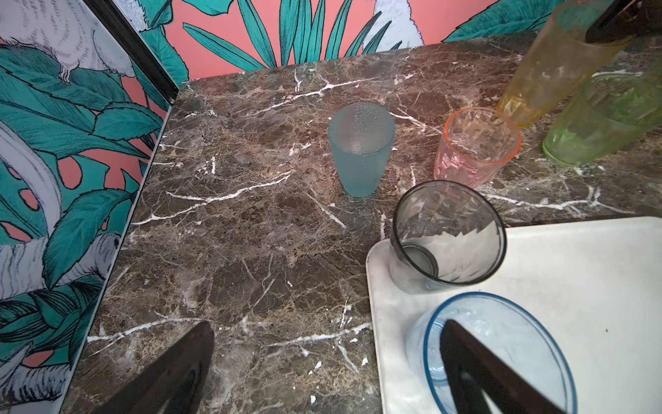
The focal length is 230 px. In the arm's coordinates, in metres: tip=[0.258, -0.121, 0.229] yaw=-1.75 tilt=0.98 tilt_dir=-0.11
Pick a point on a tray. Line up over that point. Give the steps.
Tray: pixel (580, 273)
Where the gripper would land: (340, 338)
Error right in the image ~ 0.291 m
Error up in the image ~ 0.060 m
Image right, in the arm's axes = (cos(yaw), sin(yaw)) = (cos(-1.75), sin(-1.75)) = (-0.178, -0.984)
Image up, in the arm's axes = (-sin(yaw), cos(yaw)) = (0.984, -0.178)
Move = error right * image right + error up * image up = 0.291 * (-0.178, -0.984) + 0.060 * (0.984, -0.178) = (0.007, -0.297) m
New position = tip + move = (0.258, -0.121) + (0.007, -0.297) = (0.265, -0.418) m
Length of the move = sqrt(0.007**2 + (-0.297)**2) = 0.297 m
Already lined up (within 0.02 m)? 0.297 >= 0.02, so no
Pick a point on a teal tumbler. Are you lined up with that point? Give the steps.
Teal tumbler: pixel (362, 127)
Where the gripper would land: (340, 338)
Error right in the image ~ 0.040 m
Error up in the image ~ 0.207 m
Image right, in the arm's axes = (cos(yaw), sin(yaw)) = (cos(-1.75), sin(-1.75)) = (-0.178, -0.984)
Image up, in the arm's axes = (-sin(yaw), cos(yaw)) = (0.984, -0.178)
Move = error right * image right + error up * image up = 0.040 * (-0.178, -0.984) + 0.207 * (0.984, -0.178) = (0.197, -0.076) m
New position = tip + move = (0.258, -0.121) + (0.197, -0.076) = (0.455, -0.197) m
Length of the move = sqrt(0.197**2 + (-0.076)**2) = 0.211 m
Lined up (within 0.02 m)? 0.211 >= 0.02, so no
